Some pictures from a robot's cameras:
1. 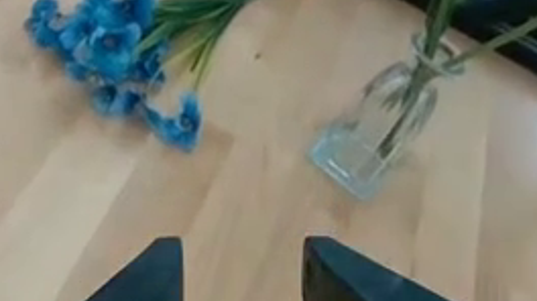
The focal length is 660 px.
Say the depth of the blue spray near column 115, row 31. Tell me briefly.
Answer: Estimated at 40.5cm.
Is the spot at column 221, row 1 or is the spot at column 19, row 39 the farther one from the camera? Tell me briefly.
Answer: The spot at column 221, row 1 is more distant.
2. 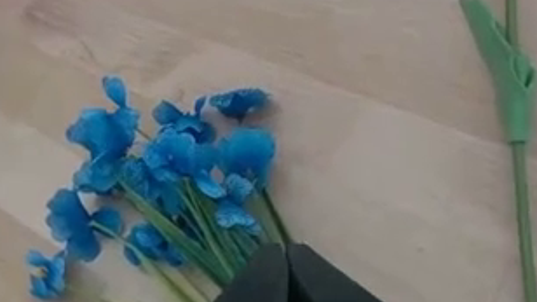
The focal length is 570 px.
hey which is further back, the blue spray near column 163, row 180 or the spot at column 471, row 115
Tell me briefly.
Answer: The spot at column 471, row 115 is further.
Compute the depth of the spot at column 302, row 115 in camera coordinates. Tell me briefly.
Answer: It's 28.6cm away.
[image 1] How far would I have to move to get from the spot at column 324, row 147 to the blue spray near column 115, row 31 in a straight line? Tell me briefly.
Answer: I get 16.6cm.
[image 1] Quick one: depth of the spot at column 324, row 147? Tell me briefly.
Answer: Around 47.1cm.
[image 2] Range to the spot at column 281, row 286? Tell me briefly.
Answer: Depth: 8.2cm.
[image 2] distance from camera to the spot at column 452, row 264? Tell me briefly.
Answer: The spot at column 452, row 264 sits about 23.4cm away.
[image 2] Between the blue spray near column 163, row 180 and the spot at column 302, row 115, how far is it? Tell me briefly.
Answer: About 9.0cm.
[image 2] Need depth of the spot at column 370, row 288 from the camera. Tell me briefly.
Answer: About 23.7cm.
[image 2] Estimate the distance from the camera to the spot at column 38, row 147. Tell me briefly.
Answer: It's about 31.7cm away.
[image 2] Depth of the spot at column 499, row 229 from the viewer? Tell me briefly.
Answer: Looks like 23.7cm.
